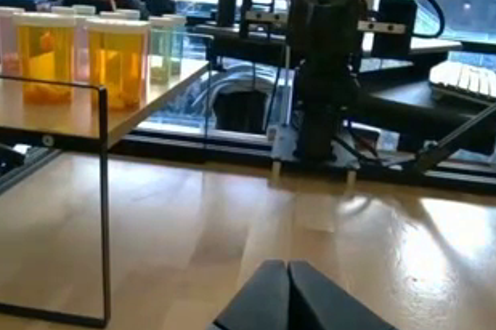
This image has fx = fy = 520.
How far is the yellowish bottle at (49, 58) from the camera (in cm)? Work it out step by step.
Actual span ≈ 3.8 cm
Edge pixels: (20, 58), (73, 58)
Apparent span = 73 - 20 = 53 px
Distance from the camera = focal length × actual span / apparent span = 520 × 3.8 / 53 = 37.3 cm
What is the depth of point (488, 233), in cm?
61.1
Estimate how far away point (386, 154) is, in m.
0.83
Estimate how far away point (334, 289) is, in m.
0.09
